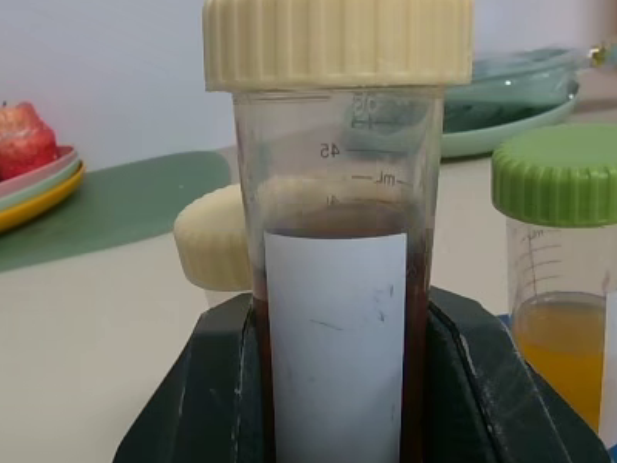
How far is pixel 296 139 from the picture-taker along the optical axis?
7.3 cm

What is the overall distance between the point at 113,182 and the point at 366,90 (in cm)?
56.1

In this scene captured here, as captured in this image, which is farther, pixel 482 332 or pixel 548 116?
pixel 548 116

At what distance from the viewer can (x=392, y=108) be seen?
72 mm

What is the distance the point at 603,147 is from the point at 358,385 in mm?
81

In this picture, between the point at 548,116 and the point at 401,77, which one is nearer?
the point at 401,77

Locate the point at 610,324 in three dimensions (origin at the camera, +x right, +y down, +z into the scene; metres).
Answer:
(0.064, 0.020, 0.132)

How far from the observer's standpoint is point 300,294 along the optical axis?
75 millimetres

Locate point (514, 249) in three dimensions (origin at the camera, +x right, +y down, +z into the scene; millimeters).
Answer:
(44, 4, 135)

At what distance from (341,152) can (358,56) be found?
0.011 metres

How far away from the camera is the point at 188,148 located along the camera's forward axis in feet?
2.117

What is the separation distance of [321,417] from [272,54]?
0.144 feet

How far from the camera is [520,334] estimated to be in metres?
0.145

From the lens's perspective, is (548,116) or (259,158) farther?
(548,116)

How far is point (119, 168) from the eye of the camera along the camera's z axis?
0.637 metres

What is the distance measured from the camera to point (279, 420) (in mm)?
80

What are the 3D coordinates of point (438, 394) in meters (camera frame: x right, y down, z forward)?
(0.016, 0.020, 0.075)

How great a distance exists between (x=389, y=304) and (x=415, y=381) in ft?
0.042

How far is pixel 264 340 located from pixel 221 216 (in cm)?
4.3

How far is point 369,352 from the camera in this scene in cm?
7.5

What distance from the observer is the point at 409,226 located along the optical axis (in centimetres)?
7.5
